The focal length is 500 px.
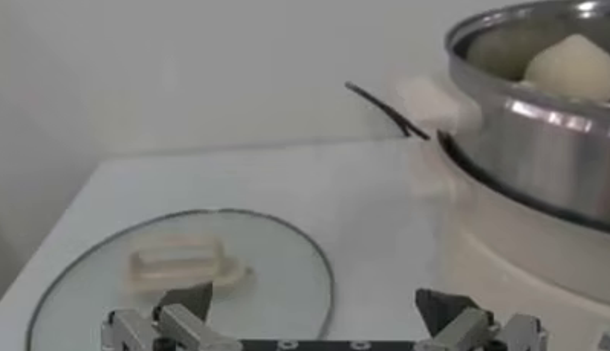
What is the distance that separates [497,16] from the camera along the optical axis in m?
0.45

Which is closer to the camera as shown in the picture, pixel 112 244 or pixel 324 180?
pixel 112 244

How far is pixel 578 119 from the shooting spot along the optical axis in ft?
0.86

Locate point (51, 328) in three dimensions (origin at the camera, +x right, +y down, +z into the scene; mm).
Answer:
(-228, 137, 440)

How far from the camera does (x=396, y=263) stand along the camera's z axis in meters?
0.50

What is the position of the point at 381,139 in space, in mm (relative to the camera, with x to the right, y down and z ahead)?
(109, -52, 730)

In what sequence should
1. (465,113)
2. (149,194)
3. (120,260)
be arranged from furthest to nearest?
(149,194) > (120,260) > (465,113)

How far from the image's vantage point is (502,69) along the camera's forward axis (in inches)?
17.89

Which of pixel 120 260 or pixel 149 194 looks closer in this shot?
pixel 120 260

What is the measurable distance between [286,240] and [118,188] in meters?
0.27

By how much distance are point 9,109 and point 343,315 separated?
1.869ft

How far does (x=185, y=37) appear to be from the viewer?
25.89 inches

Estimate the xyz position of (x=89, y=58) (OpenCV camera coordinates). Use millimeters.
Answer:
(-293, -158, 670)

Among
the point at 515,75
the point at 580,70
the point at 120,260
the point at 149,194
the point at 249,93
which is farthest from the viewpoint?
the point at 249,93

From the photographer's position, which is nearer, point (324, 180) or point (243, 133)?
point (324, 180)

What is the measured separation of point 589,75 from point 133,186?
1.740 feet

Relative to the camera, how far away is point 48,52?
26.16 inches

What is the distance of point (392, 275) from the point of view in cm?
48.1

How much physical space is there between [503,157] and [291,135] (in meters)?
0.45

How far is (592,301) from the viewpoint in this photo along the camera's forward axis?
1.010 ft

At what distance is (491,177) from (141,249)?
11.88 inches

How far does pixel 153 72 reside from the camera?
0.68 metres

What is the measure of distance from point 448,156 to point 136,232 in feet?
1.19
